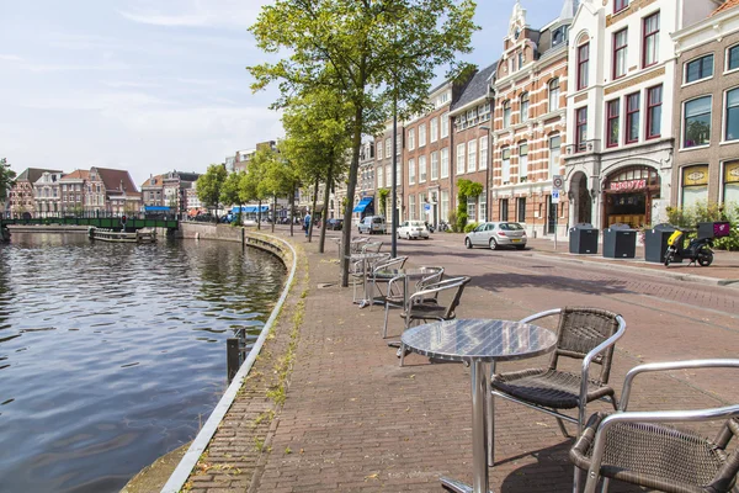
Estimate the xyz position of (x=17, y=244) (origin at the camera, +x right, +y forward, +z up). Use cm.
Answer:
(-3093, 4591, 16)

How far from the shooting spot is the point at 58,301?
15336 mm

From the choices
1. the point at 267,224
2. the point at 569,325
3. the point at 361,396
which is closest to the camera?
the point at 569,325

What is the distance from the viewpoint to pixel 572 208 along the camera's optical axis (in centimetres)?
2883

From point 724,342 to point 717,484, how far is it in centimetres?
560

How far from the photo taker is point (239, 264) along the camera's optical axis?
2691cm

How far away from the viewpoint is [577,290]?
11.3 meters

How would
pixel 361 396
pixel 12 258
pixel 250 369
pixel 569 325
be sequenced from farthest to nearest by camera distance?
pixel 12 258 → pixel 250 369 → pixel 361 396 → pixel 569 325

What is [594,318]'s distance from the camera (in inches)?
139

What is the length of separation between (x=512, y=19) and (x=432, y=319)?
110 feet

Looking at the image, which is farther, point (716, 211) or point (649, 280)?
point (716, 211)

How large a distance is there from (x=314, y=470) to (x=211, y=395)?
14.1 feet

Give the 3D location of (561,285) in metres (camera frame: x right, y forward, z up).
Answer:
(4.43, 12.07, -0.90)

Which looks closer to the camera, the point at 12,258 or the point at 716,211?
the point at 716,211

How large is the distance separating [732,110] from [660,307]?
15.5 m

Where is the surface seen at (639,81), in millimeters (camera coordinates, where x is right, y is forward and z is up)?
(12717, 24547, 7735)

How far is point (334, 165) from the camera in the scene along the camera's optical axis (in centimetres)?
2275

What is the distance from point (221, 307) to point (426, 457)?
37.9 feet

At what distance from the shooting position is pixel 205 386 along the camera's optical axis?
24.8 feet

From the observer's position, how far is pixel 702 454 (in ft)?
7.71

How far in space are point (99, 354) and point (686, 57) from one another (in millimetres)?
24338

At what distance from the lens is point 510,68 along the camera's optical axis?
3516 centimetres

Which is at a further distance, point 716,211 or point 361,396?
point 716,211
